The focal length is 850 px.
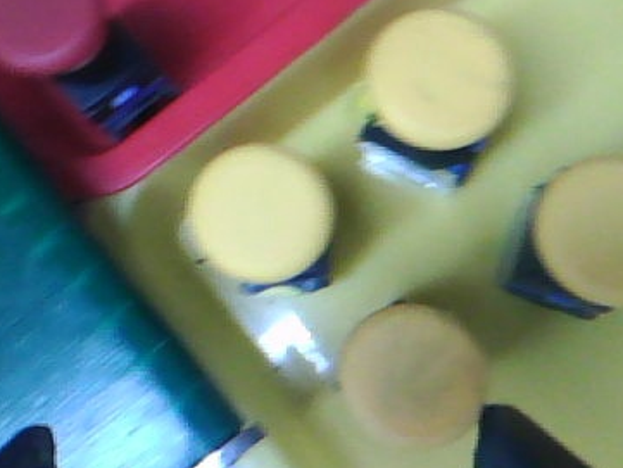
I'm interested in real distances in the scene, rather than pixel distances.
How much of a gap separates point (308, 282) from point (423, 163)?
0.058 m

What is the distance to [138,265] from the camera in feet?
0.902

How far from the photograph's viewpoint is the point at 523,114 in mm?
301

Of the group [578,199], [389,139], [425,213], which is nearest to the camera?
[578,199]

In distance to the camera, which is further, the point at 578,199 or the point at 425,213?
the point at 425,213

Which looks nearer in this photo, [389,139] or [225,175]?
[225,175]

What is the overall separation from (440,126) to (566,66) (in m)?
0.097

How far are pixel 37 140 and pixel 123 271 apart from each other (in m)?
0.064

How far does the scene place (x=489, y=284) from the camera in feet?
0.968

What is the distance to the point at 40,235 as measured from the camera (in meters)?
0.236

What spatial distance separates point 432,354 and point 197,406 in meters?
0.065

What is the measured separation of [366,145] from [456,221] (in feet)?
0.136

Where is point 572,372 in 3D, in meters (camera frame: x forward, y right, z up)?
(0.290, 0.087, -0.046)

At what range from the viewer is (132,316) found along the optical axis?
0.235 metres

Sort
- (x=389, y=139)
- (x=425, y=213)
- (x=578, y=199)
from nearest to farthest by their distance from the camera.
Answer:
(x=578, y=199) → (x=389, y=139) → (x=425, y=213)

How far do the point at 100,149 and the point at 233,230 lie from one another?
0.098 meters

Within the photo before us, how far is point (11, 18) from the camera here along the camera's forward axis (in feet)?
0.767

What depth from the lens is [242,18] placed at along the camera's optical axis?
31.0cm

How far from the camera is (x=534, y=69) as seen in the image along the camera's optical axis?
0.303m

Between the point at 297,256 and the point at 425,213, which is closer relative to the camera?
the point at 297,256

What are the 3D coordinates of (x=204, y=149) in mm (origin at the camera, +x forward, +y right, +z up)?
(284, -36, 28)

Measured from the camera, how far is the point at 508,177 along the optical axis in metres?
0.299

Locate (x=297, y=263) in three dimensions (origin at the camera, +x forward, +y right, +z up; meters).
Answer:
(0.225, -0.004, -0.008)
